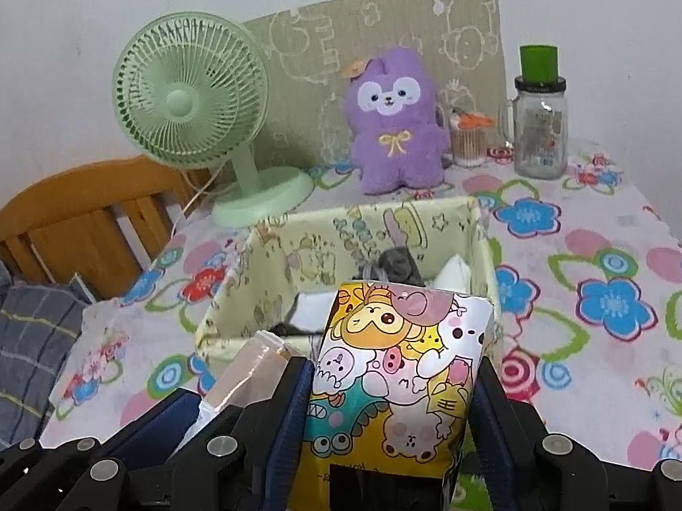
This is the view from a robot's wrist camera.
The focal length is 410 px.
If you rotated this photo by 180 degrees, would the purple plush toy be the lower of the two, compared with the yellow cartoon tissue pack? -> Yes.
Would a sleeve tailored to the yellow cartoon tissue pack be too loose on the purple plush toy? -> No.
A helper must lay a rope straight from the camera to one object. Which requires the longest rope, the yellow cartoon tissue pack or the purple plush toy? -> The purple plush toy.
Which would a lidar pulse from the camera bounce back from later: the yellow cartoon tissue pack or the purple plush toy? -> The purple plush toy.
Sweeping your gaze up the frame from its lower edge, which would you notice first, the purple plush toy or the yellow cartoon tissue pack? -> The yellow cartoon tissue pack.
